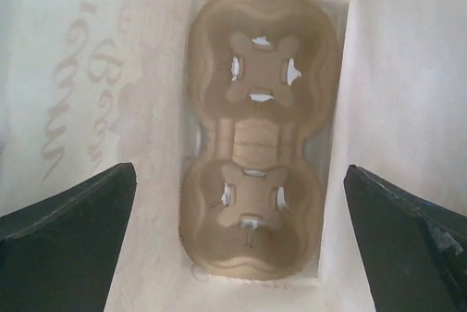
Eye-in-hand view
fingertips to the brown pulp cup carrier under 0.06 meters?
No
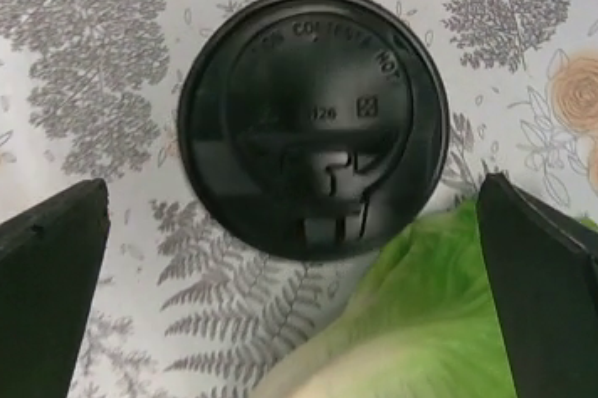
fingertips to the black lid at (316, 103) under 0.04 meters?
No
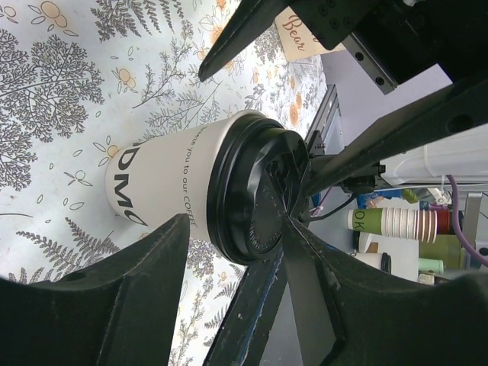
fingertips to the cup at (210, 171) under 0.05 meters?
Yes
